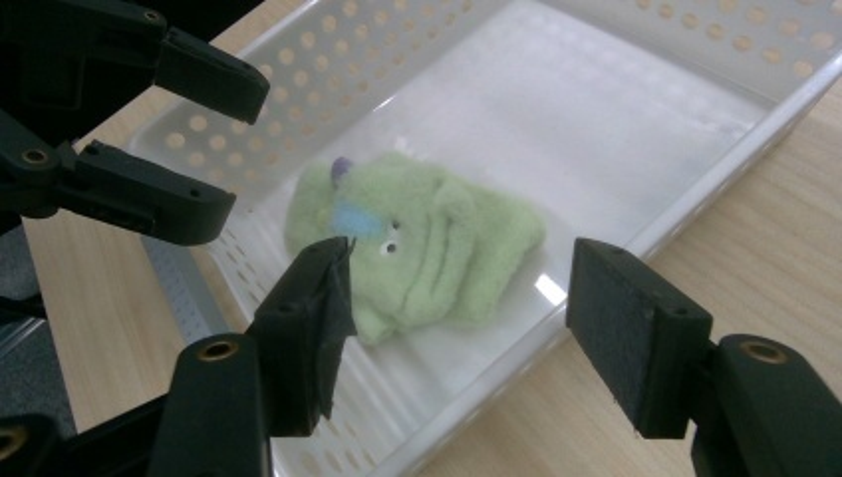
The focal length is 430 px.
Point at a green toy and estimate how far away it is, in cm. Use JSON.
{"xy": [445, 233], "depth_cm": 18.4}
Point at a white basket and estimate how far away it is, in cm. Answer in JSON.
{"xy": [604, 106], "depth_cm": 24.3}
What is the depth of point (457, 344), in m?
0.21
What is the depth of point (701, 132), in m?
0.22
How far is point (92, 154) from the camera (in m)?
0.12
